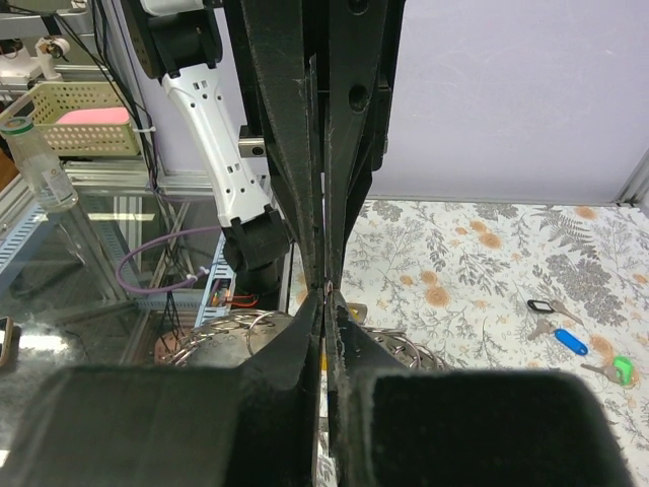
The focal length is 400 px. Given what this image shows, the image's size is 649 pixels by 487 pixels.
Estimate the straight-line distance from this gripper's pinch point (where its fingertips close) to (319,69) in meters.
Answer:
0.09

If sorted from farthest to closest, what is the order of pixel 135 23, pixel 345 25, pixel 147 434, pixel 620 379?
pixel 620 379
pixel 135 23
pixel 345 25
pixel 147 434

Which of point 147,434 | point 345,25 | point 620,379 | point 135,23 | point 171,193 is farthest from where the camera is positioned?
point 171,193

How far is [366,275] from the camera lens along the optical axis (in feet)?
2.15

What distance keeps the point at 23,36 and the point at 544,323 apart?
945 mm

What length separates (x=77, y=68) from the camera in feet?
3.78

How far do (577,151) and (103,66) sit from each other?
0.90m

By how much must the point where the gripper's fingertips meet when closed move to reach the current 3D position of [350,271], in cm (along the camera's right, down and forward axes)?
(3.8, 2.0, 51.2)

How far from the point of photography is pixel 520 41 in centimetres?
65.6

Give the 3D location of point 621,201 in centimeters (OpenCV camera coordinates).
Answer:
(65.2, -10.4, 87.3)

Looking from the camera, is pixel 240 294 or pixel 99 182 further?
pixel 99 182

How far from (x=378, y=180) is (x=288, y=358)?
2.624ft

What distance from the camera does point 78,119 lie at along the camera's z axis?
0.92 metres

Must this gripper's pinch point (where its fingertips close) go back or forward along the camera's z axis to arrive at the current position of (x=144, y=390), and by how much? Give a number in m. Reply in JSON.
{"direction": "back", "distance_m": 0.116}

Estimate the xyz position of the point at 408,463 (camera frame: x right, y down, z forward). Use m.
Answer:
(0.006, 0.016, 0.030)

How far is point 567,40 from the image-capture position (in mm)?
654

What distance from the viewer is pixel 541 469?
0.096ft

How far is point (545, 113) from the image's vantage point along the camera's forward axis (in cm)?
74.3

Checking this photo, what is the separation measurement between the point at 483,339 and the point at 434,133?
411mm

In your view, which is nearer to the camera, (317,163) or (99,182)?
(317,163)

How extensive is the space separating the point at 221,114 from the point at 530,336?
1.736ft

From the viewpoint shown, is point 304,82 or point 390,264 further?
point 390,264

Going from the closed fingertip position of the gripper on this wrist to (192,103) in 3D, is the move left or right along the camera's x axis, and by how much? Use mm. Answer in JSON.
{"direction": "left", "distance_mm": 162}

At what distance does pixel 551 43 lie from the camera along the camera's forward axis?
0.66 metres

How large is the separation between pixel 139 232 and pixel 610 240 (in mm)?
872

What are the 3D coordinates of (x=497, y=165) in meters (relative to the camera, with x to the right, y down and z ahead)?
(0.354, -0.172, 0.827)

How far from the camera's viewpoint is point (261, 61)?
0.14 meters
